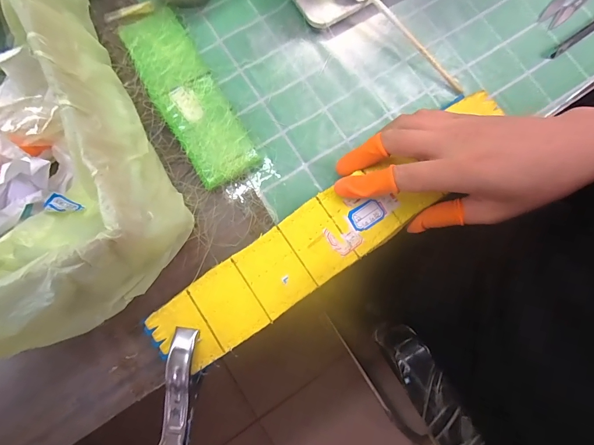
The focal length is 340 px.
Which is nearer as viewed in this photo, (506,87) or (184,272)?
(184,272)

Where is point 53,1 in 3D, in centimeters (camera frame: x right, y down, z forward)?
(-19.4, -17.6, 27.3)

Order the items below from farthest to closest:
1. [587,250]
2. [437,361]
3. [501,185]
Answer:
[437,361] → [587,250] → [501,185]

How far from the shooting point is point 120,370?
0.922 feet

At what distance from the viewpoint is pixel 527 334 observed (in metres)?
0.289

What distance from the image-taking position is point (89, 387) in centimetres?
27.8

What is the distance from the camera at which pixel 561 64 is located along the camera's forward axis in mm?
339

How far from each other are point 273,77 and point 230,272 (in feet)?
0.637

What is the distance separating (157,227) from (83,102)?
99 millimetres

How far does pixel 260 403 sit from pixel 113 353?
2.527ft

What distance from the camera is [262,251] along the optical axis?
278 mm

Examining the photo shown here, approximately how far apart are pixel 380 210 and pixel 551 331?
6.80 inches

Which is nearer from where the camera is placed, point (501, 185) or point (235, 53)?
point (501, 185)

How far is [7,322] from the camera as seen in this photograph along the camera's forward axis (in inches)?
7.92

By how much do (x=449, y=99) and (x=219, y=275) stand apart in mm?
272

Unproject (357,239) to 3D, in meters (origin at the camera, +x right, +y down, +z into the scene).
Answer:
(0.050, 0.014, 0.281)

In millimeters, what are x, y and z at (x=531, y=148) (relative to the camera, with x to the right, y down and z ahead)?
(160, -51, 233)

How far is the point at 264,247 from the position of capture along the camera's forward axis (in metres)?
0.278

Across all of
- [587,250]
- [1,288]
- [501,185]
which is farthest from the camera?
[587,250]

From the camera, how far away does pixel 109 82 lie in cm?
28.7

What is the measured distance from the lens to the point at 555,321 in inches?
11.15

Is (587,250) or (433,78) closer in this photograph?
(587,250)

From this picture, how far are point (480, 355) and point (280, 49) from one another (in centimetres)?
34.2
